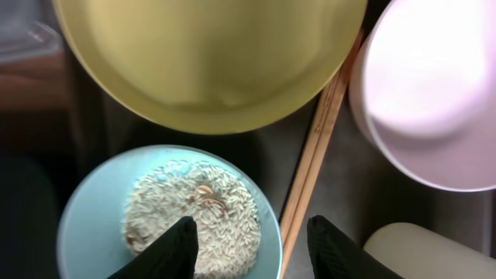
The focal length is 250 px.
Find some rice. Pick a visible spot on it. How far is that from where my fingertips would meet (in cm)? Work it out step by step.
Where the fingertips would meet: pixel (247, 229), depth ≈ 9.5 cm
Rice: pixel (167, 198), depth ≈ 17.5 cm
Ahead = object depth − fingertip depth = 17.5 − 9.5 = 8.0 cm
Right of the fingertips ≈ -5.6 cm
Down from the fingertips ≈ 0.7 cm
Straight-line distance = √(ahead² + right² + down²) = √(8.0² + (-5.6)² + 0.7²) = 9.8 cm
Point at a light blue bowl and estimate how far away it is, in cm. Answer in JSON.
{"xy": [94, 253], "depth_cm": 15.1}
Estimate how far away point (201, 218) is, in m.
0.172
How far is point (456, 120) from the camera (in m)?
0.174
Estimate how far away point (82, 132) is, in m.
0.177
